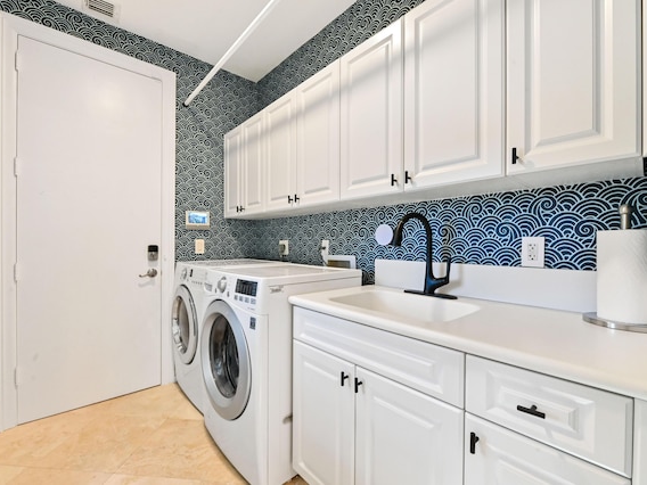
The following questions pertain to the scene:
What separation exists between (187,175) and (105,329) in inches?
53.2

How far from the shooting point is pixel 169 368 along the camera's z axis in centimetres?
247

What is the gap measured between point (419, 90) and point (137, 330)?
98.4 inches

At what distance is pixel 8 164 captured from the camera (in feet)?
5.96

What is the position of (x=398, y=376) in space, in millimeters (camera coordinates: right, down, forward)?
(248, 449, 1030)

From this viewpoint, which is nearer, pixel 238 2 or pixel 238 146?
pixel 238 2

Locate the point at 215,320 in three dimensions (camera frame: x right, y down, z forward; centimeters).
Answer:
(-63, 45, 175)

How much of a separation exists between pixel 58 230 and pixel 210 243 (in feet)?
3.47

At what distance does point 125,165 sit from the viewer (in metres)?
2.28

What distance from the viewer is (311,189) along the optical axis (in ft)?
6.13

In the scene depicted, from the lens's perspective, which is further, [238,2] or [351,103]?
[238,2]

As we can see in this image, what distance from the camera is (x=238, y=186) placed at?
8.47 feet

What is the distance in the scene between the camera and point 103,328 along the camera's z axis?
85.8 inches

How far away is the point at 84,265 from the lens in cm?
210

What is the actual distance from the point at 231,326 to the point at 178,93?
211cm

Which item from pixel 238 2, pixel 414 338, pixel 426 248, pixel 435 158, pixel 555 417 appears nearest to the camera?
pixel 555 417

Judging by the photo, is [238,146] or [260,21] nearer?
[260,21]

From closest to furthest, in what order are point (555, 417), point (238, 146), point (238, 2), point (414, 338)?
point (555, 417) → point (414, 338) → point (238, 2) → point (238, 146)

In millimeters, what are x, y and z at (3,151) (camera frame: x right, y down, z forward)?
(-1948, -551, 1801)

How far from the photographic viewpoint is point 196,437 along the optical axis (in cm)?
180

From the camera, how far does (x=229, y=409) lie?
1.55 meters

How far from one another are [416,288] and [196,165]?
6.94 feet

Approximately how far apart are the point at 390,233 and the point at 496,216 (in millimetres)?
555
